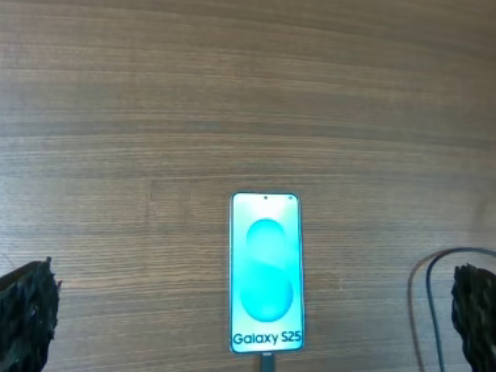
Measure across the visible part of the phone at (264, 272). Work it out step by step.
True span ≈ 7.0 cm
Endpoints: (230, 273), (302, 271)
Span in pixels = √((302 - 230)² + (273 - 271)²) = 72 px
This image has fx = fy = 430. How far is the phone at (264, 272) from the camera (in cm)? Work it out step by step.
Depth = focal length × true span / span in pixels = 430 × 7.0 / 72 = 41.8 cm
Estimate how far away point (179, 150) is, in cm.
42.6
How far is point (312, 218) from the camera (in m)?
0.441
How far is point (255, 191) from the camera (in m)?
0.434
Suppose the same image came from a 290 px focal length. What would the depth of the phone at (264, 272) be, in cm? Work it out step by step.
Depth = focal length × true span / span in pixels = 290 × 7.0 / 72 = 28.2 cm
